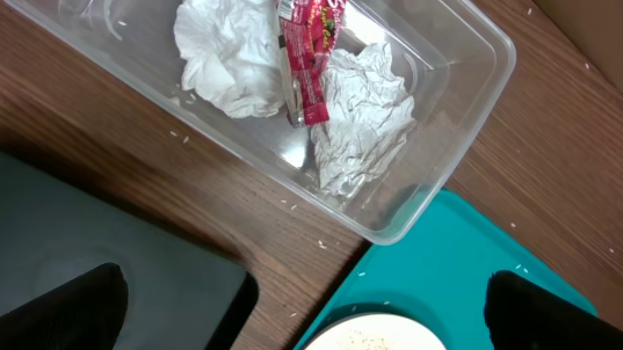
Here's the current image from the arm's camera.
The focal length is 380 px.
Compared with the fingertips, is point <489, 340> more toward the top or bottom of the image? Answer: bottom
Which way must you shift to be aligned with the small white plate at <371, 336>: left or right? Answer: right
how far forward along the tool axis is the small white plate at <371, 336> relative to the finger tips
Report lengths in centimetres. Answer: 19.5
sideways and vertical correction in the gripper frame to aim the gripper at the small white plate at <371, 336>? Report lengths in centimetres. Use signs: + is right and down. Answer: (6.7, 27.2)
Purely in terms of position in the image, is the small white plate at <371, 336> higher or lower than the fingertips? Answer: lower
